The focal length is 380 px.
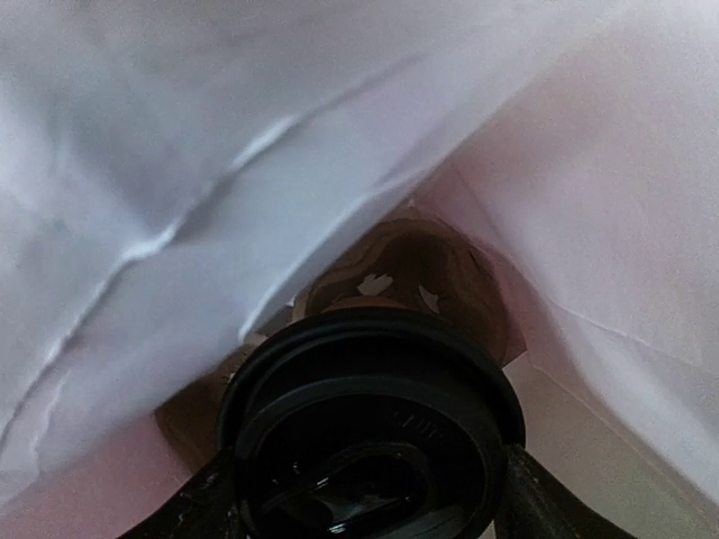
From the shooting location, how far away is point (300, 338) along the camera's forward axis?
91 millimetres

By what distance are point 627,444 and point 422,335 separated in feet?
0.661

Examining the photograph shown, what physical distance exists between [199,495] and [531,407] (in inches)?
8.16

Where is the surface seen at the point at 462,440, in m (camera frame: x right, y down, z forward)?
(0.022, 0.040, 0.079)

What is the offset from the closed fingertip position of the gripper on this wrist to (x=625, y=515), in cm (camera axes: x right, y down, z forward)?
(16.3, 10.3, 7.3)

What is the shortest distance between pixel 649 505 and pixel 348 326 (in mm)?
242

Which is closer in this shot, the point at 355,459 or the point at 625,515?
the point at 355,459

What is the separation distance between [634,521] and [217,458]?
249 millimetres

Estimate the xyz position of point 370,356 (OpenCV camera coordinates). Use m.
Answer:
(0.001, 0.020, 0.084)

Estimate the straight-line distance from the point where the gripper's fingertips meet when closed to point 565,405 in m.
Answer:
0.172

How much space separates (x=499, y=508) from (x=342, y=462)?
1.92 inches

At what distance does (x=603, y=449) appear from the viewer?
187 mm

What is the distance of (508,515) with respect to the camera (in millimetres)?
81

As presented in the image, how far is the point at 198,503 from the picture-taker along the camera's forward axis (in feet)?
0.216

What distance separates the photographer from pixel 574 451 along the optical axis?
0.635ft

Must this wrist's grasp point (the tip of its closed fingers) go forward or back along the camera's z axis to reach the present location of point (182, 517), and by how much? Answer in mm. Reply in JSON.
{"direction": "back", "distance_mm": 33}

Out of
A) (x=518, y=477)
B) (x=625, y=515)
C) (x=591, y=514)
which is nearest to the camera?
(x=591, y=514)

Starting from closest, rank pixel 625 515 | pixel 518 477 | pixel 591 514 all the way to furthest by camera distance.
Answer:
pixel 591 514, pixel 518 477, pixel 625 515

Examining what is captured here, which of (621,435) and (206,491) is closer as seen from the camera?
(206,491)

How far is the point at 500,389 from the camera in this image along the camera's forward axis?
0.089m

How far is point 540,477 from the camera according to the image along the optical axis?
7.1cm

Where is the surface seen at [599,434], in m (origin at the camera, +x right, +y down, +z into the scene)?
(0.147, 0.105, 0.192)

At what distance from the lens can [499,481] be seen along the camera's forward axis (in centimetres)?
8.1

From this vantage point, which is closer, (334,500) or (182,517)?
(182,517)

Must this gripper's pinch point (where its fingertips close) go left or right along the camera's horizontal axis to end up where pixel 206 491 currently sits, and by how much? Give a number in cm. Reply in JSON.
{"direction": "left", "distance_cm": 3.7}

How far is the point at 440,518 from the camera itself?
8.2cm
